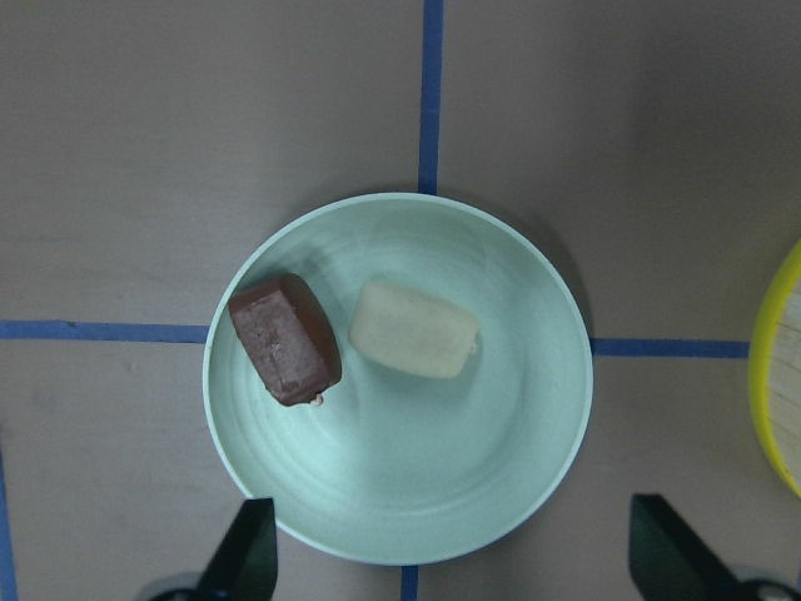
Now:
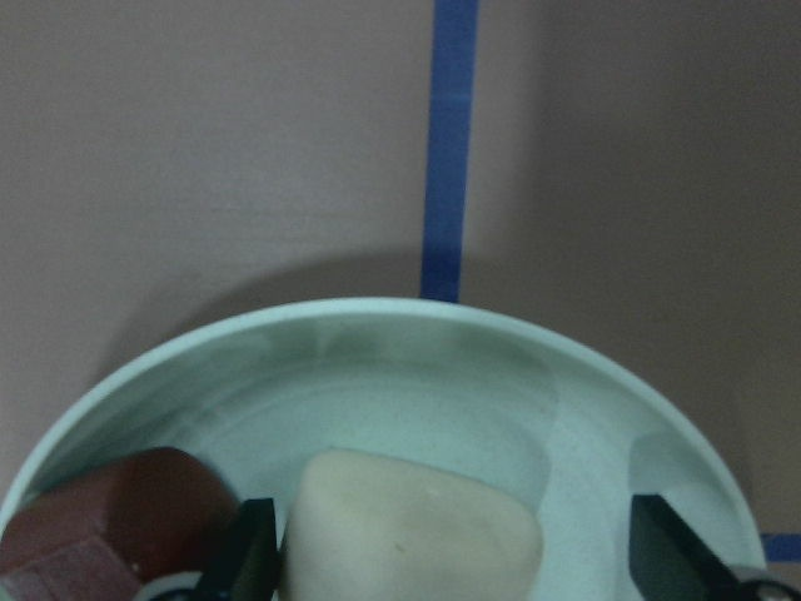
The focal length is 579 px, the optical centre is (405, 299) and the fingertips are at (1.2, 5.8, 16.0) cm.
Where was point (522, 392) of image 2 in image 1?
[468, 252]
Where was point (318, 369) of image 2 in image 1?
[369, 242]
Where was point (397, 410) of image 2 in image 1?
[407, 264]
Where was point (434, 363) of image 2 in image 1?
[426, 237]
